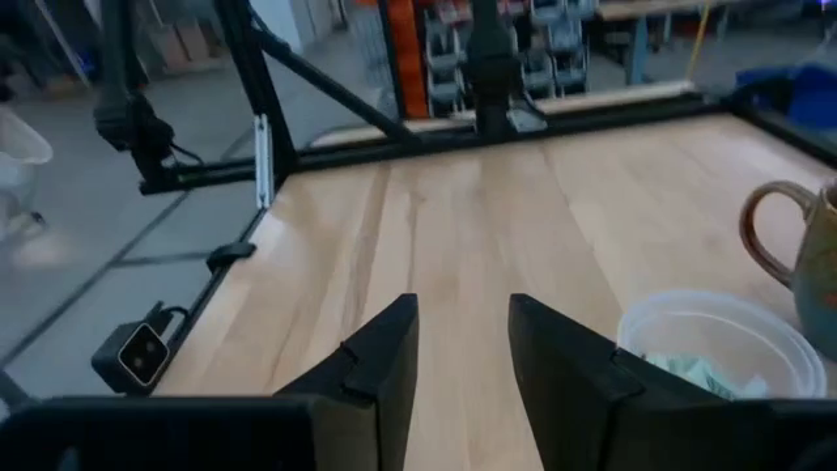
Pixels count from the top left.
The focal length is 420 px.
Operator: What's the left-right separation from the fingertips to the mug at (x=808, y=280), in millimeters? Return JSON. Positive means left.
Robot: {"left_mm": -241}
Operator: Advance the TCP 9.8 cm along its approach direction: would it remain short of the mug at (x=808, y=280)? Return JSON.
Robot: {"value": true}
